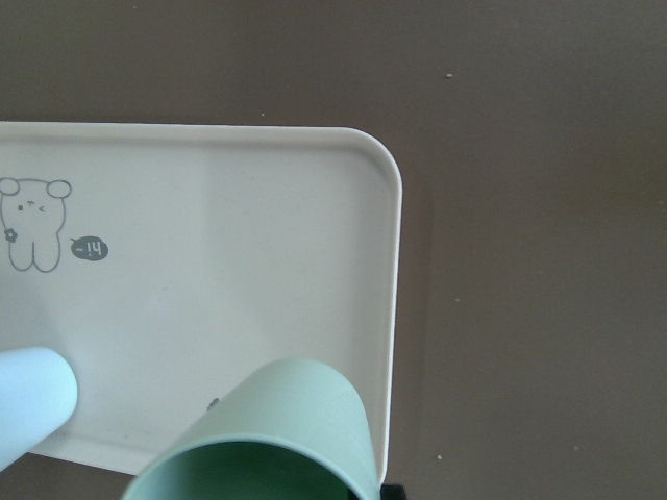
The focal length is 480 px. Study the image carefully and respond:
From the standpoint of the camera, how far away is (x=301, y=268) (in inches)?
11.19

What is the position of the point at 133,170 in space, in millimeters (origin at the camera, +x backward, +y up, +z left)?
(-305, 50, 127)

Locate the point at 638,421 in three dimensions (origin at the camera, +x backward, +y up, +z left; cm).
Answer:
(-25.0, -9.0, -15.8)

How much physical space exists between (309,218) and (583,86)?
0.16 metres

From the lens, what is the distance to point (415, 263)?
0.887 feet

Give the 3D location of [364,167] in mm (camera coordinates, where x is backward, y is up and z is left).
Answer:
(-271, 46, -17)

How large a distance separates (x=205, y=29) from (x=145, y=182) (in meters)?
0.10

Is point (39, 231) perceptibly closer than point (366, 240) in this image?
No

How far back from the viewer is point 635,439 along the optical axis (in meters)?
0.25

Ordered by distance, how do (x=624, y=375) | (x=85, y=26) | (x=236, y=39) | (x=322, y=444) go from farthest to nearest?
(x=85, y=26), (x=236, y=39), (x=624, y=375), (x=322, y=444)

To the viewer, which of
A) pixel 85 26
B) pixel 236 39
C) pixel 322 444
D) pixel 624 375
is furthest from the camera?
pixel 85 26

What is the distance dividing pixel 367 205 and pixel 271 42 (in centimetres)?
11.1

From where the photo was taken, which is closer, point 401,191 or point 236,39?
point 401,191

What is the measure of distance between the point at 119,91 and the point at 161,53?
0.04m

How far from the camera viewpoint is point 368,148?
267 mm

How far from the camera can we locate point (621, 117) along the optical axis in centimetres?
24.2

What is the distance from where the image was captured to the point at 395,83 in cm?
26.6

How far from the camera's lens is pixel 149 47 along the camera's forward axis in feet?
0.98

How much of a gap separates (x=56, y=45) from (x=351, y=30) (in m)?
0.20

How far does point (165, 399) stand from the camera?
0.31 meters

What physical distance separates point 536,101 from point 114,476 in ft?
1.16

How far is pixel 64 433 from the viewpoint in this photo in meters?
0.33

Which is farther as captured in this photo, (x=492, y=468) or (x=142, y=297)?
(x=142, y=297)
